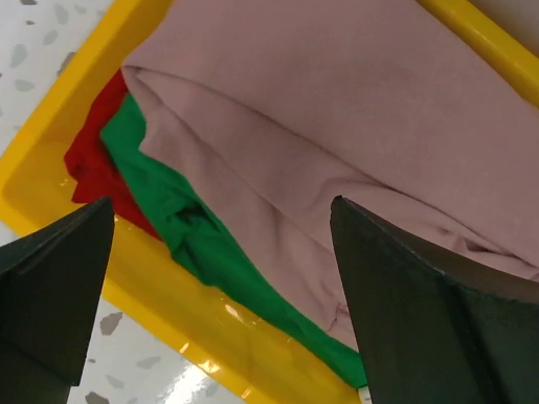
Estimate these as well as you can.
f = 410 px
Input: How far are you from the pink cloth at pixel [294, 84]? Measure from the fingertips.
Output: 0.076 metres
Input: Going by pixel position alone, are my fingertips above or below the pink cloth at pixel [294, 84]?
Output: below
